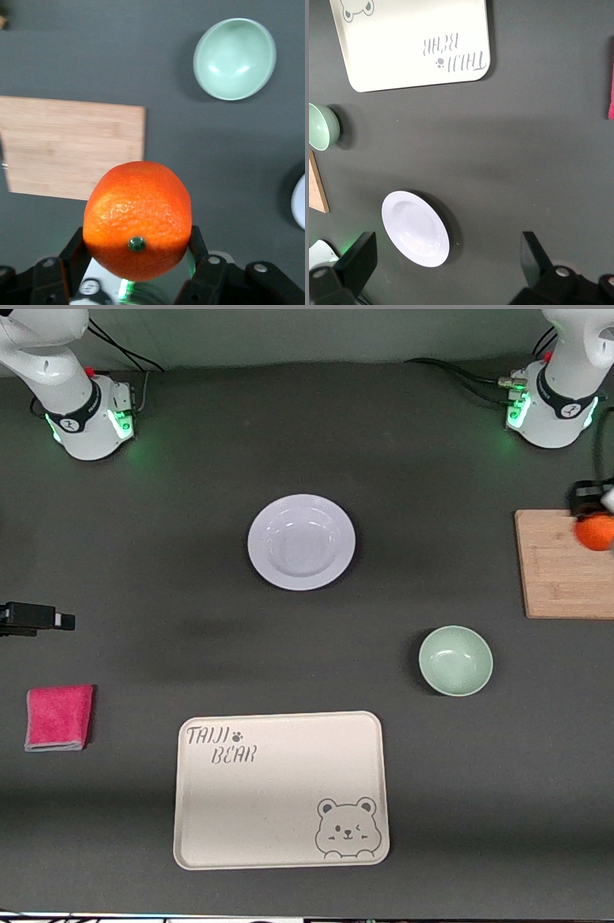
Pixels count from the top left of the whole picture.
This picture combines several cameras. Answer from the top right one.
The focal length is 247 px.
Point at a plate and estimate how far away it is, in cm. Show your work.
Pixel: (415, 229)
Edges: (390, 194), (441, 265)
Apparent span = √((441 - 390)² + (265 - 194)²) = 87 px
Actual span ≈ 21.8 cm
Distance from the camera = focal length · actual span / apparent span = 247 · 21.8 / 87 = 61.9 cm
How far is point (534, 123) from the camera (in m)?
0.419
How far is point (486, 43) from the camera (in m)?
0.414
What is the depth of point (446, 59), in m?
0.464
